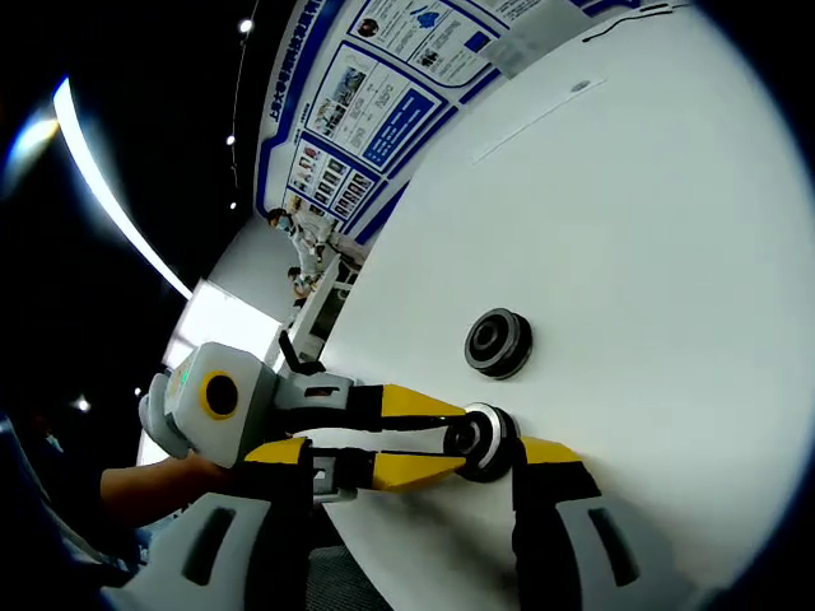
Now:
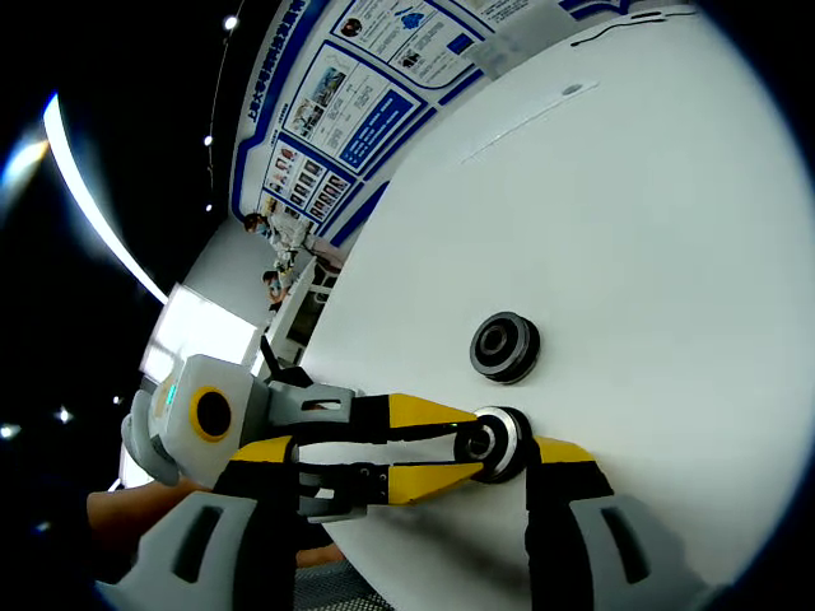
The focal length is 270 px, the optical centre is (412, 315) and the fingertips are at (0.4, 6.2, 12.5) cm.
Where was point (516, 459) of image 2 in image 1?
[500, 457]
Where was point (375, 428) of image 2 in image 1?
[368, 416]
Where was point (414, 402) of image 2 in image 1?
[406, 394]
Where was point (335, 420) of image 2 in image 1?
[333, 406]
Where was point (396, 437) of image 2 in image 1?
[390, 426]
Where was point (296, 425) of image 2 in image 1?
[298, 410]
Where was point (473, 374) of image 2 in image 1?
[465, 368]
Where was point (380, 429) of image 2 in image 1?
[373, 417]
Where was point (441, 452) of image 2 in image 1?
[430, 444]
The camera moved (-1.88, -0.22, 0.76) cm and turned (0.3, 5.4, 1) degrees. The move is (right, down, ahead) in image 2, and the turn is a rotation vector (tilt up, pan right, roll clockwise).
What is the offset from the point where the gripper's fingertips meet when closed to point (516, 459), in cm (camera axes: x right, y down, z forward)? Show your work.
In image 1: (500, 457)
Lens distortion: too large to triangulate
Estimated depth ~ 11.1 cm
Right of the camera ~ 5.0 cm
Down from the camera ~ 7.0 cm
From the fingertips = (right, down, depth) - fingertips = (5.0, 7.0, 11.1) - (0.4, 6.2, 12.5) = (4.6, 0.8, -1.4) cm
Would the fingertips close on that exact spot? maybe
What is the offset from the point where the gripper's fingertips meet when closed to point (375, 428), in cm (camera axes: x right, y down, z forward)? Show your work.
In image 1: (368, 416)
Lens distortion: small
Without the rotation = (368, 416) rotated by (-0.3, -5.4, -1) degrees = (343, 421)
Shift in x = 343 - 375 = -32 px
Pixels from centre = 343 - 412 = -69 px
Depth = (focal length * move right - pixels from centre * move ahead) / shift = (270 * (-1.88) - (-69) * 0.76) / (-32) = (-507.6 - (-52.44)) / (-32) = -455.16 / (-32) = 14.2 cm
Right of the camera ~ -2.1 cm
Down from the camera ~ 6.3 cm
From the fingertips = (right, down, depth) - fingertips = (-2.1, 6.3, 14.2) - (0.4, 6.2, 12.5) = (-2.5, 0.1, 1.7) cm
Would the fingertips close on that exact spot? no
